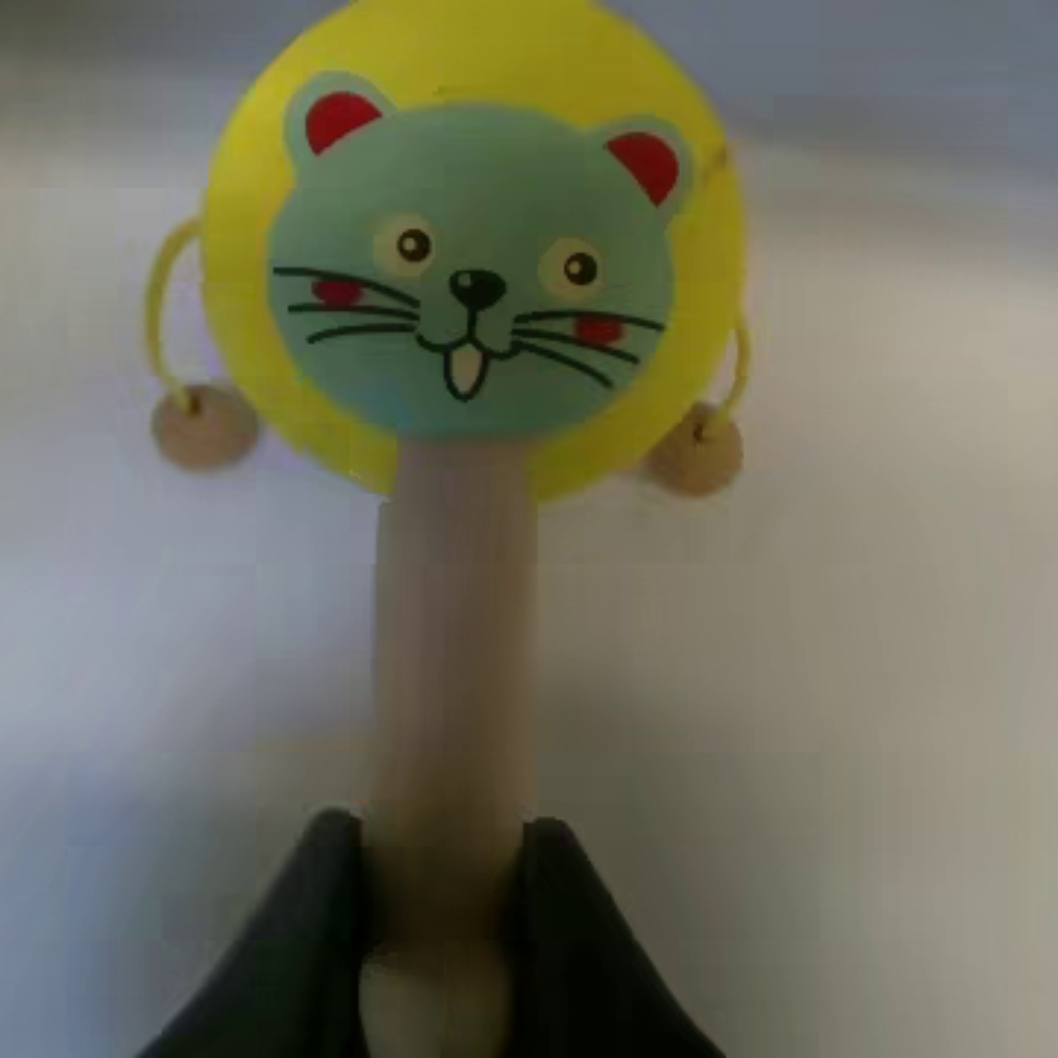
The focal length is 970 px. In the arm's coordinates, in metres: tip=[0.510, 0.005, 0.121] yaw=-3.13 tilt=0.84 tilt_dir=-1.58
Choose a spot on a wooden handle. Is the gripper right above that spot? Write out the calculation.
Wooden handle: at (451, 662)
Going straight down, the gripper lands at: (441, 833)
Error right in the image ≈ 0.000 m
Error up in the image ≈ 0.015 m
Image right, in the arm's axes = (cos(yaw), sin(yaw)) = (cos(-3.13), sin(-3.13)) = (-1.000, -0.012)
Image up, in the arm's axes = (-sin(yaw), cos(yaw)) = (0.012, -1.000)
Move = error right · image right + error up · image up = 0.000 · (-1.000, -0.012) + 0.015 · (0.012, -1.000) = (0.000, -0.015) m
New position = tip + move = (0.510, 0.005) + (0.000, -0.015) = (0.510, -0.010) m
Distance to move = √(0.000² + (-0.015)²) = 0.015 m
Lined up (within 0.02 m)? 0.015 < 0.02, so yes
